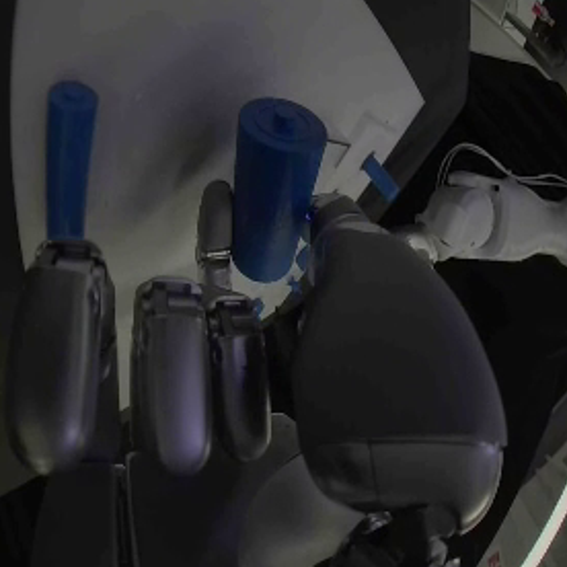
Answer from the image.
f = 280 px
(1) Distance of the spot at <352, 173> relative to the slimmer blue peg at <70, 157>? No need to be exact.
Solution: 10 in
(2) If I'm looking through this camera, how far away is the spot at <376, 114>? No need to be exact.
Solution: 9 in
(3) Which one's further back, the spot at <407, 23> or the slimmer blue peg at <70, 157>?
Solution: the spot at <407, 23>
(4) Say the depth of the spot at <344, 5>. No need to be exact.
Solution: 4 in
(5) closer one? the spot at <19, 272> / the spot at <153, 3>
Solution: the spot at <153, 3>
